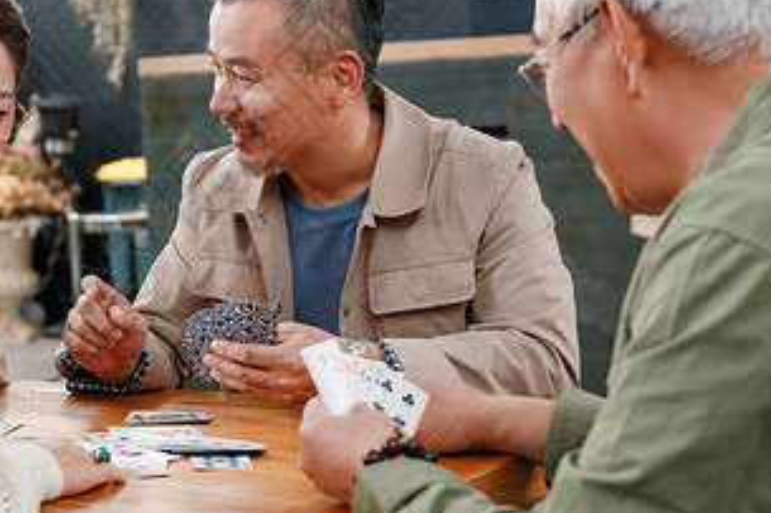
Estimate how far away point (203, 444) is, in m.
1.967
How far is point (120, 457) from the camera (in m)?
1.939
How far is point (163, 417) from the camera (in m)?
2.203
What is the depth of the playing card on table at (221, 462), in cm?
190.2
